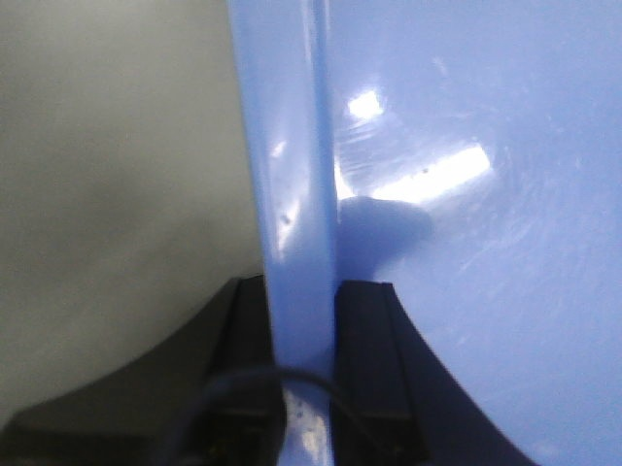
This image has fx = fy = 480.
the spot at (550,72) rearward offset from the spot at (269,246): 3.9 centimetres
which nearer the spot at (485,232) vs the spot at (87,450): the spot at (87,450)
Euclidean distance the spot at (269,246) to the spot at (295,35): 3.5 centimetres
